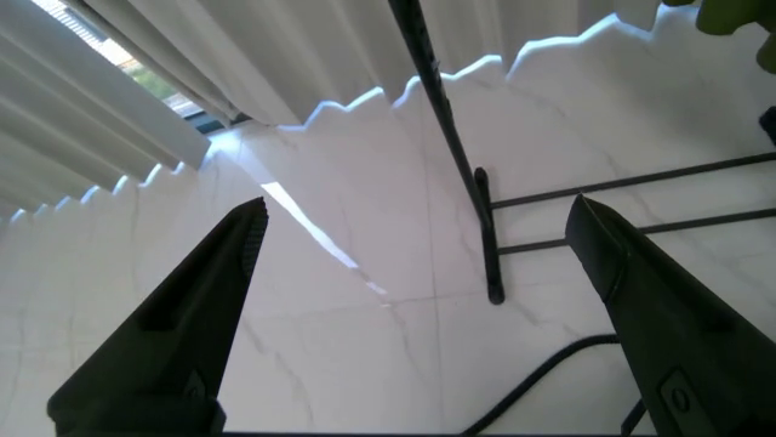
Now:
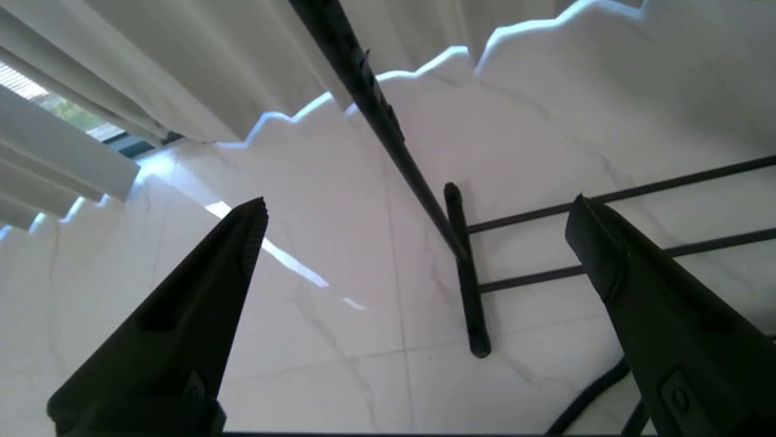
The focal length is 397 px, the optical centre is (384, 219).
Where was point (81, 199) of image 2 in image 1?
[159, 166]
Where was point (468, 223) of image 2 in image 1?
[492, 201]
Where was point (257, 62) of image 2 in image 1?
[323, 59]
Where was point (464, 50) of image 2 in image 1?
[498, 59]
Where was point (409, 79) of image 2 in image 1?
[448, 81]
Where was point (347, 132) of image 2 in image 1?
[392, 122]
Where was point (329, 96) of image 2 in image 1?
[379, 90]
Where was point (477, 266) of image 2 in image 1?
[497, 234]
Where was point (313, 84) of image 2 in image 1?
[366, 79]
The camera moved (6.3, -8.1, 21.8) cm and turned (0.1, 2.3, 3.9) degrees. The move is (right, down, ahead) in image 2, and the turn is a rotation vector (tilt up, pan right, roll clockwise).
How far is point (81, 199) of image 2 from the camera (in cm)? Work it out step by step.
Match in image 1: (159, 166)
Lens distortion: small
Corrected for the turn = (159, 166) rotated by (-0.1, -2.3, -3.9) degrees = (134, 182)
Disparity in x = 134 - 81 = 53 px
Pixels from centre = 134 - 384 = -250 px
Depth = (focal length × move right - pixels from centre × move ahead) / disparity = (397 × 6.3 - (-250) × 21.8) / 53 = (2501.1 - (-5450)) / 53 = 7951.1 / 53 = 150.0 cm
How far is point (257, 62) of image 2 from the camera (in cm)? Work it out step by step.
Match in image 1: (323, 59)
Lens distortion: small
Corrected for the turn = (323, 59) rotated by (-0.1, -2.3, -3.9) degrees = (296, 64)
Disparity in x = 296 - 257 = 39 px
Pixels from centre = 296 - 384 = -88 px
Depth = (focal length × move right - pixels from centre × move ahead) / disparity = (397 × 6.3 - (-88) × 21.8) / 39 = (2501.1 - (-1918.4)) / 39 = 4419.5 / 39 = 113.3 cm
